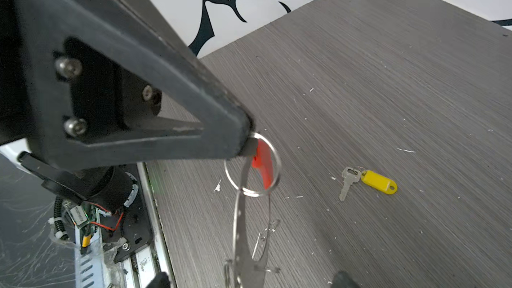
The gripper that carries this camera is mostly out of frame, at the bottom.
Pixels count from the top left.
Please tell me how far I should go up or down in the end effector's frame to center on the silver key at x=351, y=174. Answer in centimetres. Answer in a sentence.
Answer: The up/down move of the end effector in its own frame that lines it up with the silver key at x=351, y=174 is 11.0 cm down.
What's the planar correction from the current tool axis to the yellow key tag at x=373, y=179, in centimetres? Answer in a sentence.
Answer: The alignment correction needed for the yellow key tag at x=373, y=179 in gripper coordinates is 17.5 cm to the right and 10.9 cm down.
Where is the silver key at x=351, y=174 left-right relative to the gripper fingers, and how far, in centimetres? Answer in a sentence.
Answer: In the left-right direction, the silver key at x=351, y=174 is displaced from the claw by 14.9 cm to the right.
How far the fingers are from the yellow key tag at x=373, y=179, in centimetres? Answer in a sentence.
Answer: Distance from the claw tips to the yellow key tag at x=373, y=179 is estimated at 30.4 cm.
